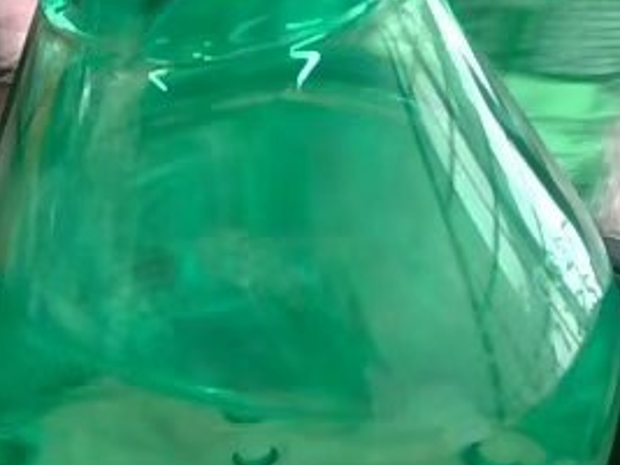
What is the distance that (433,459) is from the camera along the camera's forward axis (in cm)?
6.6

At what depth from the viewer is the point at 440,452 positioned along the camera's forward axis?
0.218 ft

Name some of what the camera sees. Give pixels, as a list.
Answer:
- bottle (268, 340)

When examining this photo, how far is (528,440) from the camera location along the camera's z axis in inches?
2.70

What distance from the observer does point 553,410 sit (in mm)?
70

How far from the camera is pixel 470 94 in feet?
0.229

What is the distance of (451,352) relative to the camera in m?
0.067

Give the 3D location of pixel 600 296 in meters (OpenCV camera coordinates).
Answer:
(0.022, 0.005, 0.075)

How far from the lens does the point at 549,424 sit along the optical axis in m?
0.070

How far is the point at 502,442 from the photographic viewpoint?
0.223 ft
